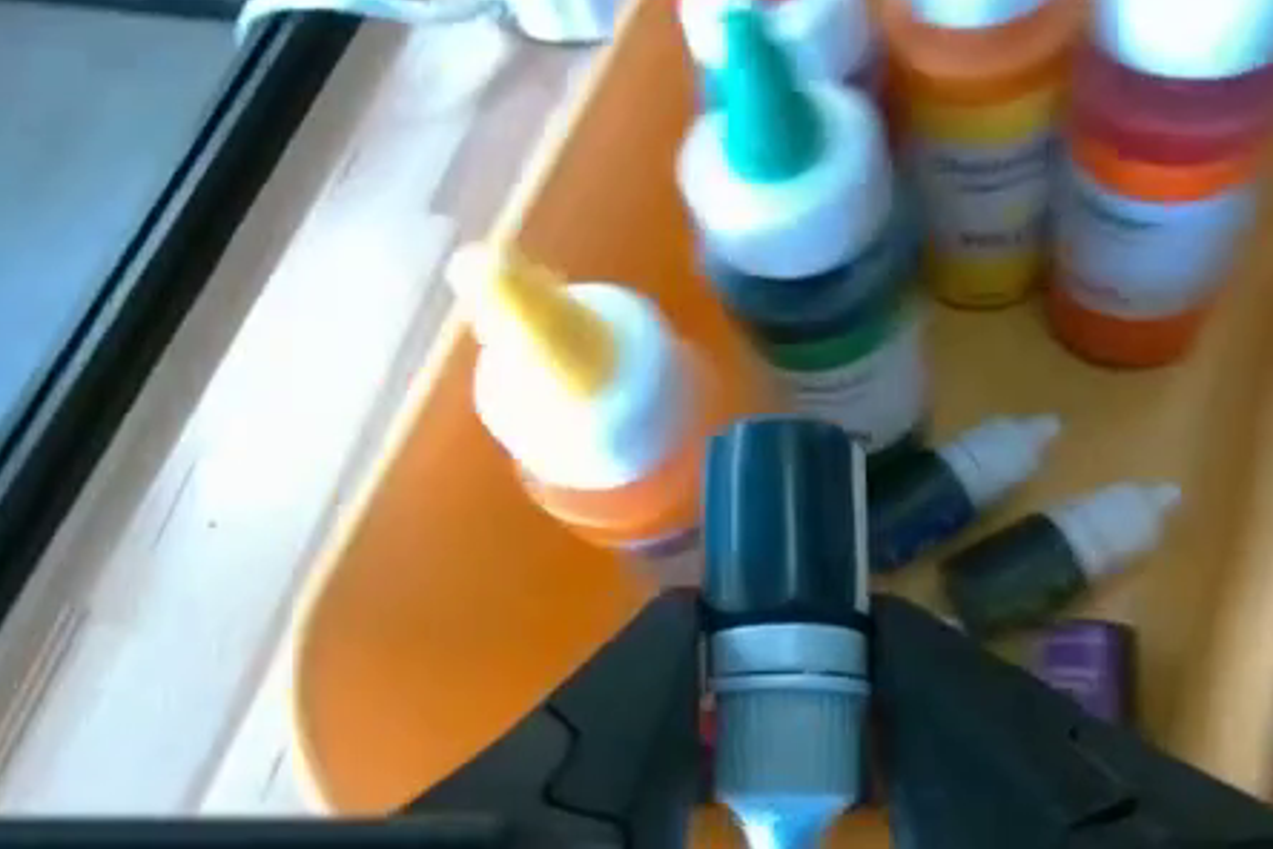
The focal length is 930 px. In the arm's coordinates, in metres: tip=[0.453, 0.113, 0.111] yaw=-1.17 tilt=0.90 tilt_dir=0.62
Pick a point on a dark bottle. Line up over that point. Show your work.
Dark bottle: pixel (787, 600)
Going straight down, the gripper lands at: (797, 638)
Offset right in the image: about 0.001 m
Offset up in the image: about -0.002 m
Image right, in the arm's axes = (cos(yaw), sin(yaw)) = (cos(-1.17), sin(-1.17)) = (0.390, -0.921)
Image up, in the arm's axes = (-sin(yaw), cos(yaw)) = (0.921, 0.390)
Move = offset right * image right + offset up * image up = 0.001 * (0.390, -0.921) + (-0.002) * (0.921, 0.390) = (-0.001, -0.002) m
Goal = tip + move = (0.453, 0.113) + (-0.001, -0.002) = (0.452, 0.111) m
Distance to move = sqrt((-0.001)^2 + (-0.002)^2) = 0.002 m
Lined up before moving (within 0.02 m)? 0.002 < 0.02, so yes
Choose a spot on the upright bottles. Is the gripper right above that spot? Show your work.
Upright bottles: pixel (993, 127)
Going straight down, the gripper lands at: (797, 638)
Offset right in the image: about 0.037 m
Offset up in the image: about 0.103 m
Image right, in the arm's axes = (cos(yaw), sin(yaw)) = (cos(-1.17), sin(-1.17)) = (0.390, -0.921)
Image up, in the arm's axes = (-sin(yaw), cos(yaw)) = (0.921, 0.390)
Move = offset right * image right + offset up * image up = 0.037 * (0.390, -0.921) + 0.103 * (0.921, 0.390) = (0.109, 0.006) m
Goal = tip + move = (0.453, 0.113) + (0.109, 0.006) = (0.562, 0.119) m
Distance to move = sqrt(0.109^2 + 0.006^2) = 0.109 m
Lined up (within 0.02 m)? 0.109 >= 0.02, so no
